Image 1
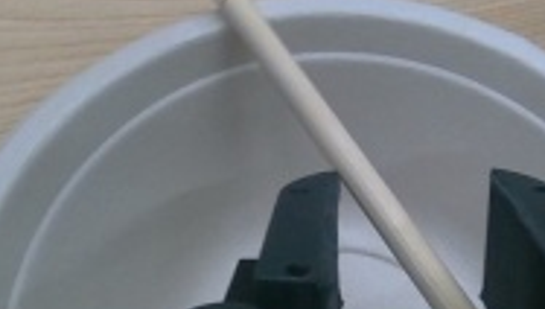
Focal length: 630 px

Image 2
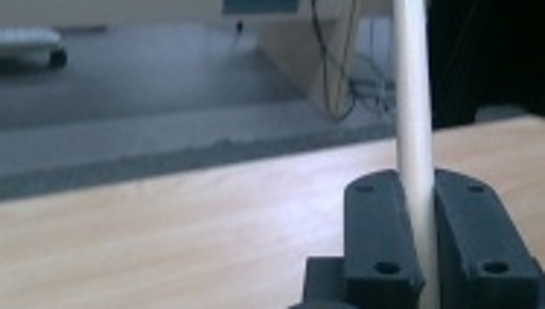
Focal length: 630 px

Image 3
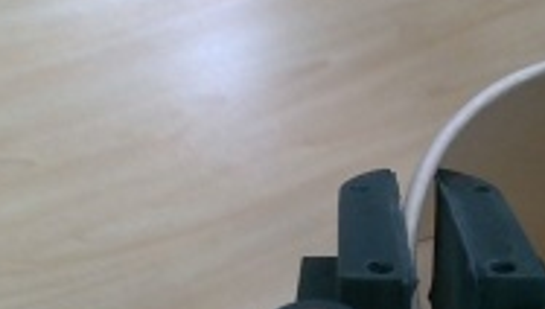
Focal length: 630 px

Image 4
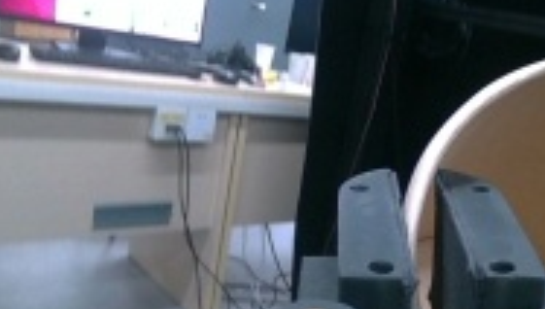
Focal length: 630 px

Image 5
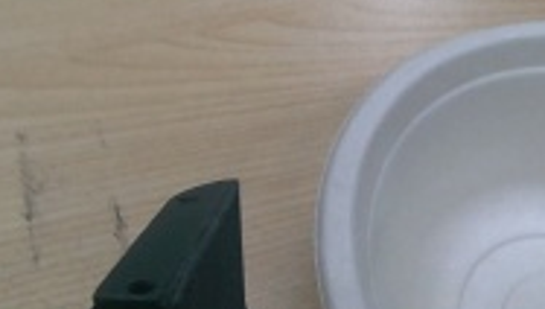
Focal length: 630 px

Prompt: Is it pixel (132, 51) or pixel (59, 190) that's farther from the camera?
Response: pixel (132, 51)

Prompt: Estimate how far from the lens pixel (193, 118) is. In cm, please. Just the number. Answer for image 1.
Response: 13.0

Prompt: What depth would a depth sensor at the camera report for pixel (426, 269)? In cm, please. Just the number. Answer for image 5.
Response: 16.2

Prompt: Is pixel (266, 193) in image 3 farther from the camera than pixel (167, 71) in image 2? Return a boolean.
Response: False

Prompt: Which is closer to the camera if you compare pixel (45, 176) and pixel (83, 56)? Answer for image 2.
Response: pixel (45, 176)

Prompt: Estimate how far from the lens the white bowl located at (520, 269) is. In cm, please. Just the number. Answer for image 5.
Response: 16.9

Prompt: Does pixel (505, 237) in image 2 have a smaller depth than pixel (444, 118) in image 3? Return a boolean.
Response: True

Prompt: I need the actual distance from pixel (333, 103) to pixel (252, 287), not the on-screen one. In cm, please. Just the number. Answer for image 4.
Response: 89.1

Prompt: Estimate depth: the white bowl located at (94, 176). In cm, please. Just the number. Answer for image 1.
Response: 11.8

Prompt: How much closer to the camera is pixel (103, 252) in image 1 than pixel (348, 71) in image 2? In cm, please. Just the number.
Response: 175.5

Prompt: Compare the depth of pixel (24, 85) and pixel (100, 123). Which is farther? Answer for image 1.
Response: pixel (24, 85)

